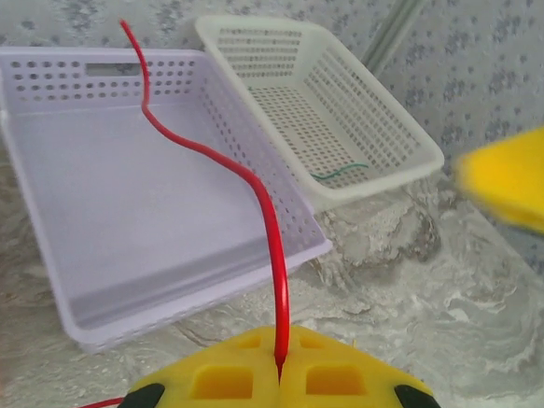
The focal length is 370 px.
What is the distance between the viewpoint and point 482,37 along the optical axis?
661 mm

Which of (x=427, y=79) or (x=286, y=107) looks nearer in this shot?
(x=286, y=107)

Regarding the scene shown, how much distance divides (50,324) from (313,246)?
0.26 metres

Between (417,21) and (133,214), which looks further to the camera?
(417,21)

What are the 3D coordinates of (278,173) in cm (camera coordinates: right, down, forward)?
(0.8, -3.6, 43.1)

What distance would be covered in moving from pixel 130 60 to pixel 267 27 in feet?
0.79

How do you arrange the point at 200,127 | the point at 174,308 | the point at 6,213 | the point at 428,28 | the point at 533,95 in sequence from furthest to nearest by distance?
the point at 428,28 → the point at 533,95 → the point at 200,127 → the point at 6,213 → the point at 174,308

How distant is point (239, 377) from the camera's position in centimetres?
7.1

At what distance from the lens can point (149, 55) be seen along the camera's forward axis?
0.47 m

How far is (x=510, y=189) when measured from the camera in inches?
5.43

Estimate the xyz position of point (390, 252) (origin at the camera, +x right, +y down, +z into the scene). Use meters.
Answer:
(0.170, 0.070, 0.523)

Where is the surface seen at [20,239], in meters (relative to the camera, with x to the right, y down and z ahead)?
(-0.247, 0.035, 0.355)

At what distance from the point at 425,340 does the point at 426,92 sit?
530 millimetres

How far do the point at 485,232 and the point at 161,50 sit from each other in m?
0.60

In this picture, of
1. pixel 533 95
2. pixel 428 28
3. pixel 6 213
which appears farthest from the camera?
pixel 428 28

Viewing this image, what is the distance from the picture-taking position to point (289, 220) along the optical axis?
0.43m

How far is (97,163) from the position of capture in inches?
17.20

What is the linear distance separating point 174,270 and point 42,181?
0.570 ft

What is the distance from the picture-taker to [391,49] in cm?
80.4

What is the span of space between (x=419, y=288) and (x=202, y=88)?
16.48 inches

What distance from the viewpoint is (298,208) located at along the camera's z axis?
41.4 centimetres

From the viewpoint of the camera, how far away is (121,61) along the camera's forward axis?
18.02 inches

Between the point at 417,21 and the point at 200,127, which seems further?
the point at 417,21
